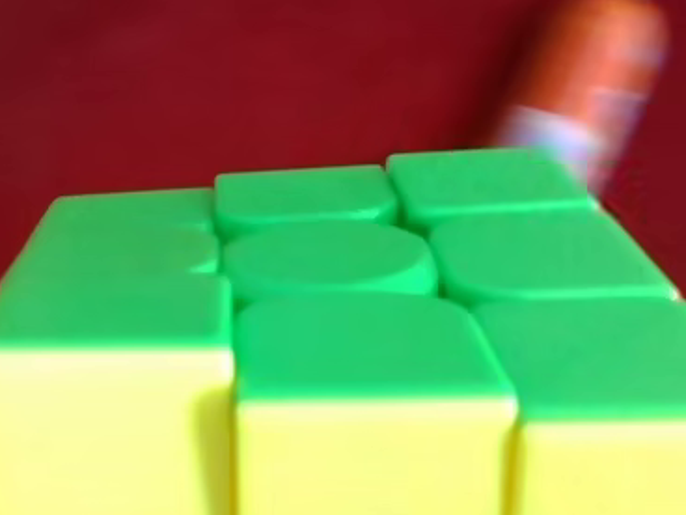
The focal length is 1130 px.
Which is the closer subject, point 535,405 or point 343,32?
point 535,405

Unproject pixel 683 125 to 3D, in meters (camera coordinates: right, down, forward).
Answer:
(0.112, -0.043, 0.384)

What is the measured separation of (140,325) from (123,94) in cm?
24.6

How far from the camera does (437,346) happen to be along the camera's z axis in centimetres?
7.5

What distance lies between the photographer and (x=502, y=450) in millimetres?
70

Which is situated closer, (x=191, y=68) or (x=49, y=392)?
(x=49, y=392)

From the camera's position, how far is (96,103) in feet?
1.009

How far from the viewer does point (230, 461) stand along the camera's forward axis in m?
0.072

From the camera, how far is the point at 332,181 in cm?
10.9

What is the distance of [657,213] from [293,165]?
0.127 meters

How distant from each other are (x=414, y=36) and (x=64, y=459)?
290 millimetres

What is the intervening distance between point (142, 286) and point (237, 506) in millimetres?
19

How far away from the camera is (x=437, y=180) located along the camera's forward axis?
10.9 cm

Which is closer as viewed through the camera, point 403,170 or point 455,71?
point 403,170

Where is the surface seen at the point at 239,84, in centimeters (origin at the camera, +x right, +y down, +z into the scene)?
(-2.9, -4.9, 32.4)

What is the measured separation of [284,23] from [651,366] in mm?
268

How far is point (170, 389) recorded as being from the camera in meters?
0.070

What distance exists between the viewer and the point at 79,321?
75mm

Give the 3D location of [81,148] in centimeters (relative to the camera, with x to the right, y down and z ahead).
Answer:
(-7.0, -2.9, 30.5)

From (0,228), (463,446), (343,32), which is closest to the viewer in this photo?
(463,446)

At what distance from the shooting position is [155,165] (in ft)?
1.028

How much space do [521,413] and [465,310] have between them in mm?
13

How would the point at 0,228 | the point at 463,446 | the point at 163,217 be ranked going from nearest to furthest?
the point at 463,446 < the point at 163,217 < the point at 0,228
